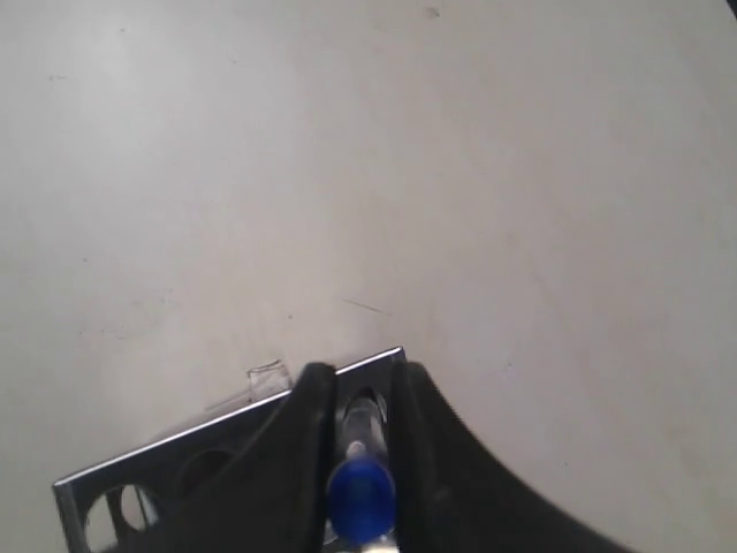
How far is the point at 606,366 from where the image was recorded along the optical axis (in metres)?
0.284

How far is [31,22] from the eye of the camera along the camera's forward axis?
28.6 centimetres

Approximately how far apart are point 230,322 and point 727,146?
292 mm

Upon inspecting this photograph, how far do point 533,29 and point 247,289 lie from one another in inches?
8.70

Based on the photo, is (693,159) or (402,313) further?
(693,159)

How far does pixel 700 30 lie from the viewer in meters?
0.348

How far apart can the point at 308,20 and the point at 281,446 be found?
0.903ft

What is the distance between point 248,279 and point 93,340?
0.071m

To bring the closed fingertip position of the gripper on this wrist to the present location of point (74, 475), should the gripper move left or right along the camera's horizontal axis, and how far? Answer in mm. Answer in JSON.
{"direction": "left", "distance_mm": 82}

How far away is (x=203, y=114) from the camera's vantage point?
11.26 inches

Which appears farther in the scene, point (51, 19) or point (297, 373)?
point (51, 19)

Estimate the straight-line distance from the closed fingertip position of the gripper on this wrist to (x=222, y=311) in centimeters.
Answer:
15.7

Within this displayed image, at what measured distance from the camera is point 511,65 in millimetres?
322

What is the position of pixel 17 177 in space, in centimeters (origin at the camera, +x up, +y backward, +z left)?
(3.4, -26.5, 16.1)

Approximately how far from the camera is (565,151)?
1.022 feet

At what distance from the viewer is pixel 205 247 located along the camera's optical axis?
269 millimetres

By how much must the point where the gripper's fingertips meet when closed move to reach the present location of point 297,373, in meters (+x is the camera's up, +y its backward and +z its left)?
(-0.024, -0.140, 0.031)

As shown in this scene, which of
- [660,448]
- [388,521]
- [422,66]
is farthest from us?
[422,66]

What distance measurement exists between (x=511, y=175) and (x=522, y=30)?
9.2 cm

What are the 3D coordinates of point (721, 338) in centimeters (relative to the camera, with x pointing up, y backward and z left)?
(-4.4, -29.6, -18.3)

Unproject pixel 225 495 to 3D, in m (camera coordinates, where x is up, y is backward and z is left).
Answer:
(-0.030, -0.070, 0.017)

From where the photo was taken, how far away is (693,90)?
0.335 metres

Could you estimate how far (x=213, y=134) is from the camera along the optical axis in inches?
11.20

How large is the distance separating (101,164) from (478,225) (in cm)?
18.7

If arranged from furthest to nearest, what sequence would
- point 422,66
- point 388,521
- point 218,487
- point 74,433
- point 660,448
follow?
point 422,66 > point 660,448 > point 74,433 > point 388,521 > point 218,487

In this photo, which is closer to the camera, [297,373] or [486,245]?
[297,373]

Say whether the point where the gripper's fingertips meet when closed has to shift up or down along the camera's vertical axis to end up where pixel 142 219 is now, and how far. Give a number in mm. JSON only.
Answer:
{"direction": "up", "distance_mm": 47}
